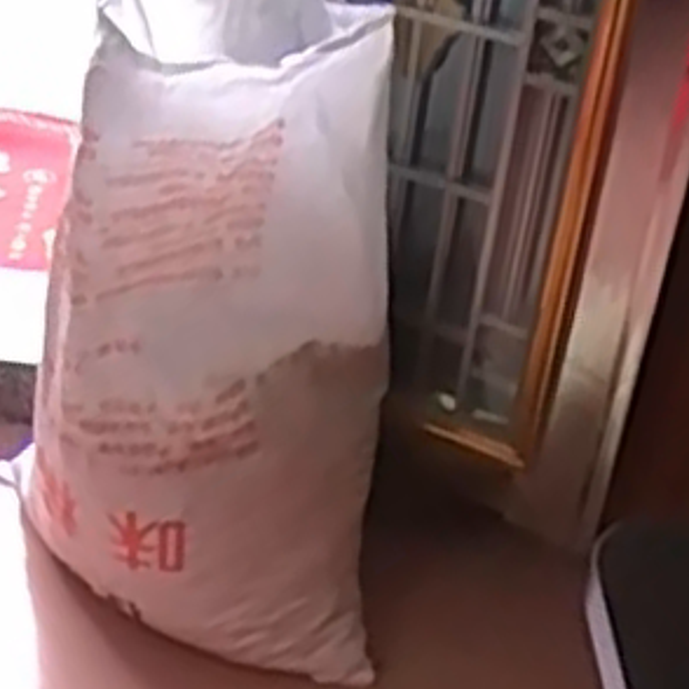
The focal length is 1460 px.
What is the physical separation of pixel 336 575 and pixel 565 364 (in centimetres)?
29.7

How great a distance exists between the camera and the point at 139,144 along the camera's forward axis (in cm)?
106.3

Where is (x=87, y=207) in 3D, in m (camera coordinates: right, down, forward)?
(-0.194, -0.104, 1.089)

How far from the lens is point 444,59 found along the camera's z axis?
1332 millimetres

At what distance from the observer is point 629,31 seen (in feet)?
4.044

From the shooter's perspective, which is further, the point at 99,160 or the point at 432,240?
the point at 432,240

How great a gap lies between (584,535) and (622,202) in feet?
1.113

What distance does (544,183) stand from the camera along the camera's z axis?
1338 mm

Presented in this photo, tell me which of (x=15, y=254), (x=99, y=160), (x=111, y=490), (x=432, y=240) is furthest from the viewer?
(x=15, y=254)

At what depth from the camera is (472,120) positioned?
1.354m

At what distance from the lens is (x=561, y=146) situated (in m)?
1.306

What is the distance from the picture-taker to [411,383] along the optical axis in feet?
4.848

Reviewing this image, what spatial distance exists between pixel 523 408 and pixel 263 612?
32.6 cm

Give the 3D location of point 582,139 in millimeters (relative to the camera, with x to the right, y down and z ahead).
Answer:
(208, -180, 1297)

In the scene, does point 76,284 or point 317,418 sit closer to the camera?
point 76,284

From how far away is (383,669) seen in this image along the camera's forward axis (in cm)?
147.3

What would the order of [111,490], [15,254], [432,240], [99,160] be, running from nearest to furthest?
1. [99,160]
2. [111,490]
3. [432,240]
4. [15,254]

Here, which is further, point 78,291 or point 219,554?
point 219,554

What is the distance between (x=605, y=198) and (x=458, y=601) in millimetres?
448

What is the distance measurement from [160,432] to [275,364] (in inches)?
4.72

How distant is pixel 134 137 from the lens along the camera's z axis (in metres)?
1.051

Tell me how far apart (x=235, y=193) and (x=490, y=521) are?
0.536 meters

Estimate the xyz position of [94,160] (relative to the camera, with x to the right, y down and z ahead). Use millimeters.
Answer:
(-185, -137, 1070)
